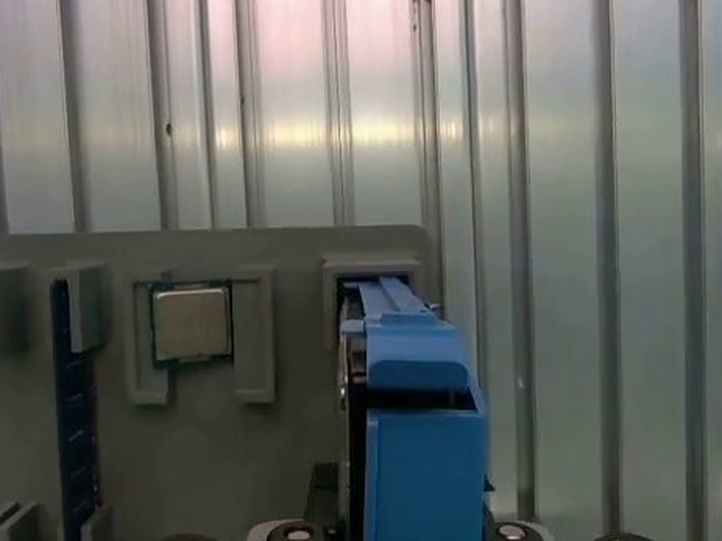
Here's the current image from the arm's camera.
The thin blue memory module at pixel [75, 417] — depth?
267 mm

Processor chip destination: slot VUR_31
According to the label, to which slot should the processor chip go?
Slot VUR_31

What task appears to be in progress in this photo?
Handling computer components at a holder board

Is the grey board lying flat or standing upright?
The grey board is standing upright.

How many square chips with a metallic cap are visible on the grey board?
One

